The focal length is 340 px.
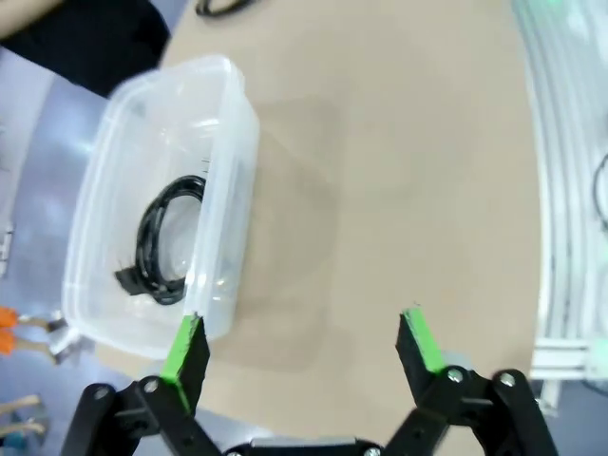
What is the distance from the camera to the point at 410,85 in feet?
1.290

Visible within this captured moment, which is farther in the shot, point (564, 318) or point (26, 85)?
point (26, 85)

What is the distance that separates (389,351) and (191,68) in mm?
386

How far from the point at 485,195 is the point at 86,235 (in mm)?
480

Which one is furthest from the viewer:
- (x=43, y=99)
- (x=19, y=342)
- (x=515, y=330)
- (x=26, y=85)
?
(x=43, y=99)

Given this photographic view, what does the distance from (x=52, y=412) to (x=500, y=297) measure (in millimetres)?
2550

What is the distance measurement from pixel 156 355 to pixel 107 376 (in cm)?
167.0

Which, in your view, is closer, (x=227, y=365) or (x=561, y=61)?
(x=227, y=365)

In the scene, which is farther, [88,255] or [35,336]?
[35,336]

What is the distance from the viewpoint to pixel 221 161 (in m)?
0.322

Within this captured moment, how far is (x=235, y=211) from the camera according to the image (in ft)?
1.236

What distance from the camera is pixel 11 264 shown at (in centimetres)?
210.0

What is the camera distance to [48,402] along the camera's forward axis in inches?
65.28

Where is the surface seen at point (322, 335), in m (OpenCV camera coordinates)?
(0.021, 0.110, 0.363)

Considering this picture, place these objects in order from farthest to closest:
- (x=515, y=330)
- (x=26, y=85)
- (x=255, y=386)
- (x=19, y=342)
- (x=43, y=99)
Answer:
(x=43, y=99) → (x=26, y=85) → (x=19, y=342) → (x=255, y=386) → (x=515, y=330)

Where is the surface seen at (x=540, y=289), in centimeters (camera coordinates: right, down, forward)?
(24.9, 5.8, 30.0)

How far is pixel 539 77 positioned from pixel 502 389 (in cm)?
63.3

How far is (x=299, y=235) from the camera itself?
1.302ft

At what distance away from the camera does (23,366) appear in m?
1.815

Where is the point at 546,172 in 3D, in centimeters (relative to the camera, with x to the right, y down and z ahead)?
(39.0, -9.9, 44.9)

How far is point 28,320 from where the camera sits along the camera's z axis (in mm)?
1588

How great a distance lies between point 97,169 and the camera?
1.290ft

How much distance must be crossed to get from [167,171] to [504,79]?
0.483m
